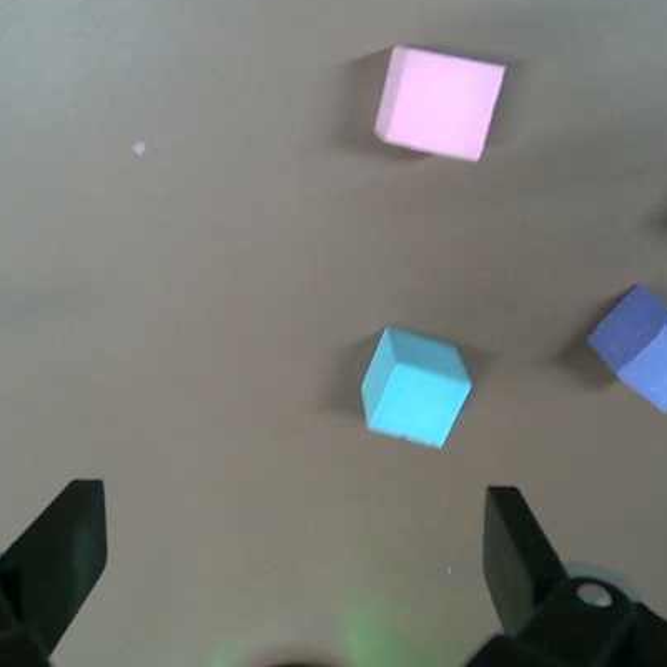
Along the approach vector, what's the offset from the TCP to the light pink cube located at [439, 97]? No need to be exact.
25 centimetres
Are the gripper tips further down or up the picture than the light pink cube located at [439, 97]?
down
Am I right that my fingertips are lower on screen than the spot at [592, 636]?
no
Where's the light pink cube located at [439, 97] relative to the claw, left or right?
right
